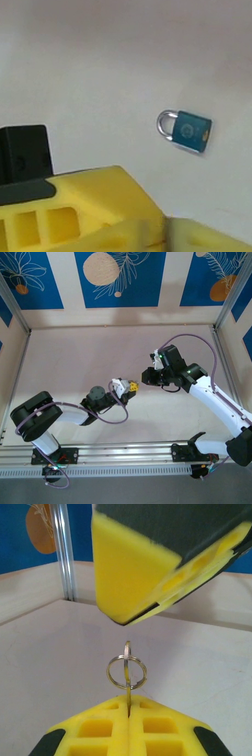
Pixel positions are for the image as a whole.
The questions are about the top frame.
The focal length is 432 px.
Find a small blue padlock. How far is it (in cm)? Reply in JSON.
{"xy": [186, 131], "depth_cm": 31.0}
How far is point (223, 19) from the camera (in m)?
0.31
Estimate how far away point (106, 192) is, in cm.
13.3
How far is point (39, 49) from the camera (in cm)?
41.2
